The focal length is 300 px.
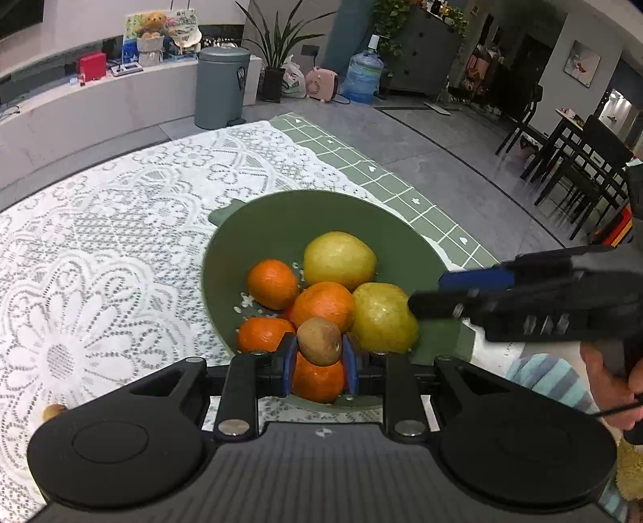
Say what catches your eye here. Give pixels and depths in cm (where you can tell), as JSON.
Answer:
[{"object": "brown kiwi", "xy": [320, 340], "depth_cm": 14.8}, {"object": "lace cloth", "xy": [101, 262]}, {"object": "green bowl", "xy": [281, 217], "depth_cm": 26.5}, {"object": "small brown fruit", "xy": [54, 410]}]

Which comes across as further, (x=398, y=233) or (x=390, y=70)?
(x=390, y=70)

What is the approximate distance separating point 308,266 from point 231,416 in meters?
0.20

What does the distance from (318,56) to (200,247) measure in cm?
226.9

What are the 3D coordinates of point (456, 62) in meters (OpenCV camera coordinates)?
(1.826, -2.834, 3.083)

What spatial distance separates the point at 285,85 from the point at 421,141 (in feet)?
3.25

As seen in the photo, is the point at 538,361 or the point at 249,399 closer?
the point at 249,399

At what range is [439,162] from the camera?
1703 millimetres

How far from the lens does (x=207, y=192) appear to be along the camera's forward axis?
1.179 ft

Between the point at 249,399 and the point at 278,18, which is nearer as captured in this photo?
the point at 249,399

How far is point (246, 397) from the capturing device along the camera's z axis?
0.244 ft

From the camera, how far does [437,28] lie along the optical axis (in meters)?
2.01

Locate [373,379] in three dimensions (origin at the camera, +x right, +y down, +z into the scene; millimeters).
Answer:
(18, 39, 99)

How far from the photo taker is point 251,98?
1553mm

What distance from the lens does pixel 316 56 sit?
6.197 ft

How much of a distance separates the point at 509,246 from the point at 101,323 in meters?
1.59

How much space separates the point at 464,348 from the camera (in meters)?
0.19

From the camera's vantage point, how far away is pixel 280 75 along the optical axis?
5.165 ft
